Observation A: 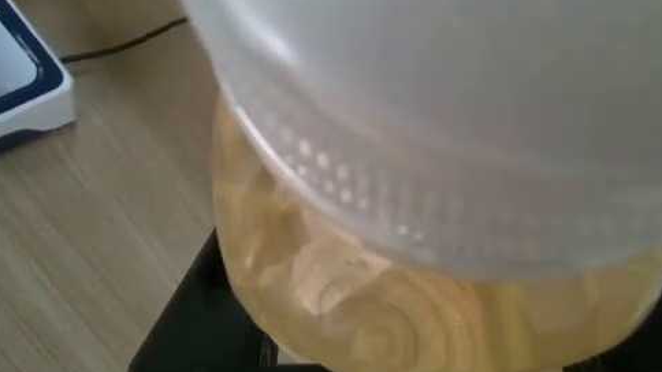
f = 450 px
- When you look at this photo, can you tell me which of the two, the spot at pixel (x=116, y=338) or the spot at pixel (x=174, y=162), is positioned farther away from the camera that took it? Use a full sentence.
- Depth comparison of the spot at pixel (x=116, y=338) and the spot at pixel (x=174, y=162): the farther is the spot at pixel (x=174, y=162).
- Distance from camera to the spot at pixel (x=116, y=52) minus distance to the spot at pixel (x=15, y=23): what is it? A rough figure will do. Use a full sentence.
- The difference in camera distance, the spot at pixel (x=116, y=52) minus the spot at pixel (x=15, y=23), is 98 millimetres.
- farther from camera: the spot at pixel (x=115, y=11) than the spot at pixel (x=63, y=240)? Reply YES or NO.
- YES
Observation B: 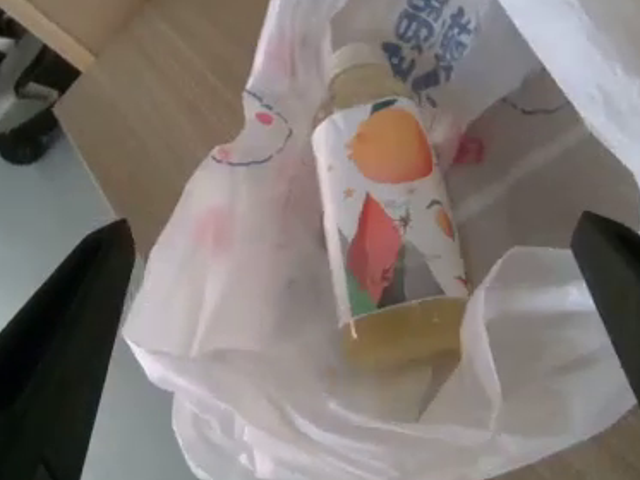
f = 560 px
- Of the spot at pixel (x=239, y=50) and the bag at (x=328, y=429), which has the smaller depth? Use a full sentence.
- Depth-wise, of the spot at pixel (x=239, y=50) and the bag at (x=328, y=429), the nearer is the bag at (x=328, y=429).
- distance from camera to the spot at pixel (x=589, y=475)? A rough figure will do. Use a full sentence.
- The camera sees the spot at pixel (x=589, y=475) at a depth of 232 millimetres.
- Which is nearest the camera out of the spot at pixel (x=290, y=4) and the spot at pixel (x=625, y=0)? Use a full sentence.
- From the camera's viewpoint, the closer of the spot at pixel (x=290, y=4) and the spot at pixel (x=625, y=0) is the spot at pixel (x=625, y=0).
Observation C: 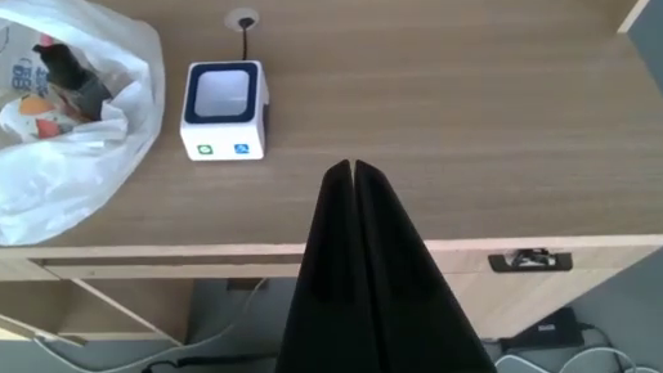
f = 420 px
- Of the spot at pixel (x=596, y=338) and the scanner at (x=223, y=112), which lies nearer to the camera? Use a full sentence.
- In this photo, of the spot at pixel (x=596, y=338) and the scanner at (x=223, y=112), the one closer to the camera is the scanner at (x=223, y=112).
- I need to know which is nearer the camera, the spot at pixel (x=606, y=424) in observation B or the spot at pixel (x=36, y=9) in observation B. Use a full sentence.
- Depth-wise, of the spot at pixel (x=606, y=424) in observation B and the spot at pixel (x=36, y=9) in observation B, the nearer is the spot at pixel (x=606, y=424) in observation B.
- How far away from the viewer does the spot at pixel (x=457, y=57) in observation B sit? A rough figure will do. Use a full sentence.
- Along the camera's viewing axis, the spot at pixel (x=457, y=57) in observation B is 299 millimetres out.
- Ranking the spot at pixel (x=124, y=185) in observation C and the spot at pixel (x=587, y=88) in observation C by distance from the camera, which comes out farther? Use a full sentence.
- Of the two, the spot at pixel (x=124, y=185) in observation C and the spot at pixel (x=587, y=88) in observation C, the farther is the spot at pixel (x=587, y=88) in observation C.
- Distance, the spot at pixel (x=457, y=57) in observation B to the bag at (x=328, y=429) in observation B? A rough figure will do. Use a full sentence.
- The real-world distance between the spot at pixel (x=457, y=57) in observation B and the bag at (x=328, y=429) in observation B is approximately 209 millimetres.
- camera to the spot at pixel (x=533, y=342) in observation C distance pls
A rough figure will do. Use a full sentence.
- Measured from the camera, the spot at pixel (x=533, y=342) in observation C is 1074 millimetres away.
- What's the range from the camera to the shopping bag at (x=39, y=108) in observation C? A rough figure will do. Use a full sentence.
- The z-distance from the camera to the shopping bag at (x=39, y=108) in observation C is 503 millimetres.
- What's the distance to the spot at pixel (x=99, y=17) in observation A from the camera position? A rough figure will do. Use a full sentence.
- From the lens, the spot at pixel (x=99, y=17) in observation A is about 422 millimetres away.
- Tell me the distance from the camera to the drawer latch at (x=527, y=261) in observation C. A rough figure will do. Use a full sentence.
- The camera is separated from the drawer latch at (x=527, y=261) in observation C by 542 millimetres.
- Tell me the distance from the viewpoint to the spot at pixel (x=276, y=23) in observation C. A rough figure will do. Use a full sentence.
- In camera coordinates, the spot at pixel (x=276, y=23) in observation C has a depth of 678 millimetres.
